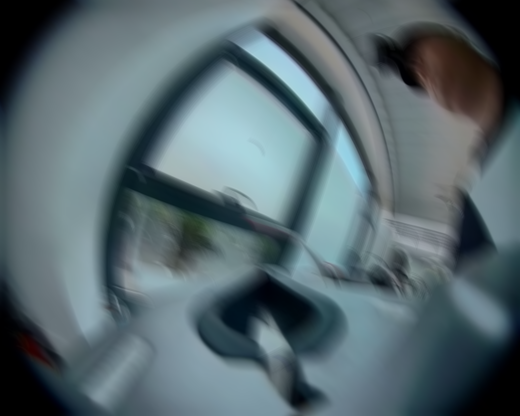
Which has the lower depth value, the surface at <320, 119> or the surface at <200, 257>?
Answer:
the surface at <200, 257>
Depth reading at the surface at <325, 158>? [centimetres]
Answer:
83.0 cm
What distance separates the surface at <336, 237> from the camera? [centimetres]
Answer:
138.1 cm
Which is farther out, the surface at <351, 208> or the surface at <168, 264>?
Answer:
the surface at <351, 208>
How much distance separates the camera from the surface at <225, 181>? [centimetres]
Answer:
57.8 cm
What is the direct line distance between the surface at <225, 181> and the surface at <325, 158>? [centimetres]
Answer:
74.6 cm
